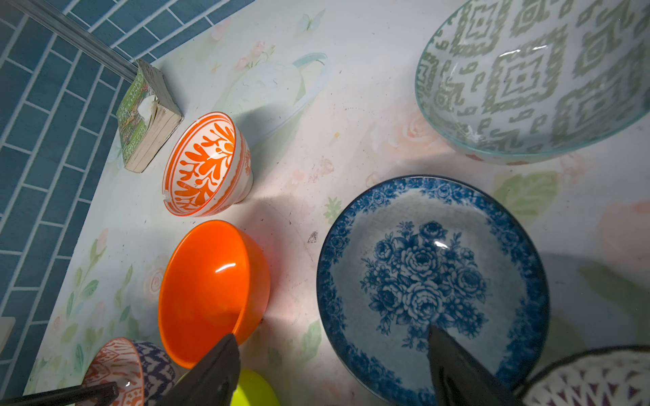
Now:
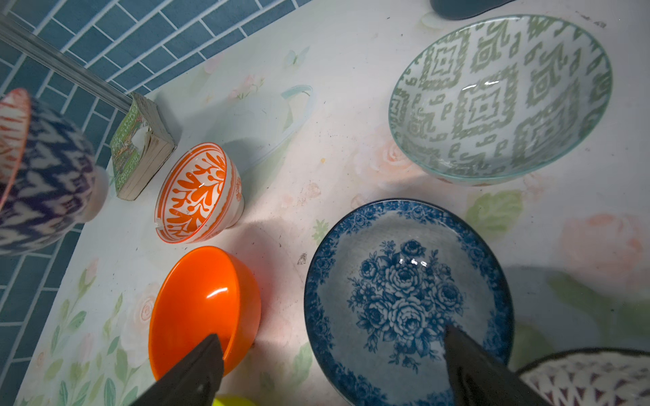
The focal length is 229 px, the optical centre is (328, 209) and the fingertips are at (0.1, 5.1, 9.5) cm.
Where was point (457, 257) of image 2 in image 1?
[484, 241]
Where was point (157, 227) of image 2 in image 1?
[165, 200]
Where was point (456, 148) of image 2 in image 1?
[486, 123]
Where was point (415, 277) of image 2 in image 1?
[434, 261]
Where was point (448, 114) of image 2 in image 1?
[479, 85]
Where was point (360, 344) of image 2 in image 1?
[372, 326]
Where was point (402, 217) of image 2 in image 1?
[425, 196]
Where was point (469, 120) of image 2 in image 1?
[503, 92]
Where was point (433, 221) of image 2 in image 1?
[460, 201]
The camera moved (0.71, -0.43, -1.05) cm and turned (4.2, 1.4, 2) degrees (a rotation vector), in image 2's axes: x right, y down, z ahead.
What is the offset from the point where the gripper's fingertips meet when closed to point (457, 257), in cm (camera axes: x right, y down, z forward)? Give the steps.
Same point in image 1: (484, 241)
Lens distortion: small
Without the rotation = (484, 241) rotated by (-4.2, -1.4, -2) degrees = (479, 252)
Disparity in x = 479 - 457 = 22 px
Pixels from centre = 479 - 328 = 151 px
Depth = (focal length * move right - pixels from centre * move ahead) / disparity = (229 * 0.71 - 151 * (-1.05)) / 22 = (162.59 - (-158.55)) / 22 = 321.14 / 22 = 14.6 cm
Right of the camera ~ 8.3 cm
Down from the camera ~ 2.8 cm
From the fingertips = (right, down, depth) - fingertips = (8.3, 2.8, 14.6) - (0.1, 5.1, 9.5) = (8.2, -2.3, 5.1) cm
Between the fingers? no
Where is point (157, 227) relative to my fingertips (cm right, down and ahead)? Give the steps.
Same point in image 1: (165, 200)
Lens distortion: small
Without the rotation = (165, 200) rotated by (-4.2, -1.4, -2) degrees = (156, 223)
Disparity in y = 223 - 227 = -4 px, too small to triangulate
Depth ~ 25.2 cm
Right of the camera ~ -18.9 cm
Down from the camera ~ 1.8 cm
From the fingertips = (right, down, depth) - fingertips = (-18.9, 1.8, 25.2) - (0.1, 5.1, 9.5) = (-19.0, -3.3, 15.7) cm
Between the fingers? no
